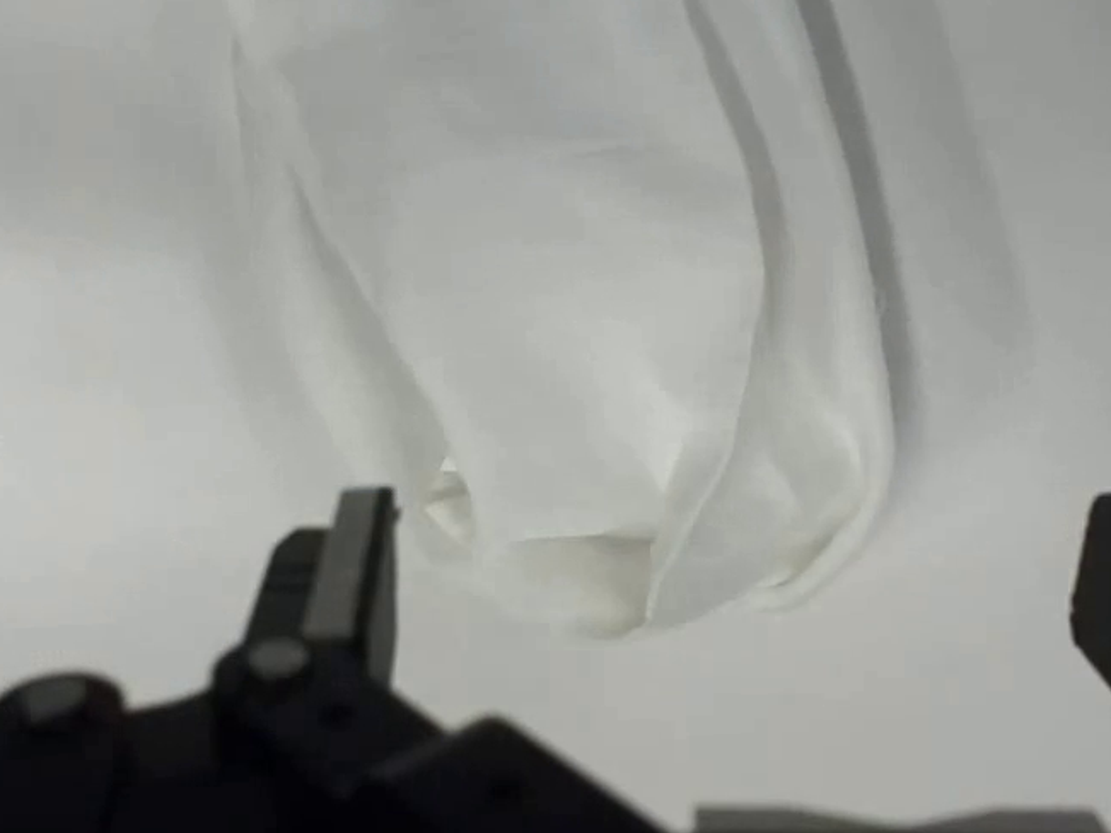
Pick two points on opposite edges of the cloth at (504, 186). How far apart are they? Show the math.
True span ≈ 17.7 cm
Endpoints: (246, 237), (834, 122)
Span in pixels = sqrt((834 - 246)^2 + (237 - 122)^2) = 599 px
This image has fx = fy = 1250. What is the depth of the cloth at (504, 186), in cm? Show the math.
Depth = focal length * true span / span in pixels = 1250 * 17.7 / 599 = 36.9 cm
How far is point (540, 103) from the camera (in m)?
0.336
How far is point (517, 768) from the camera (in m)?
0.094
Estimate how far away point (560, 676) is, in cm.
47.6
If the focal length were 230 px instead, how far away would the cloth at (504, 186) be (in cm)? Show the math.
Depth = focal length * true span / span in pixels = 230 * 17.7 / 599 = 6.8 cm
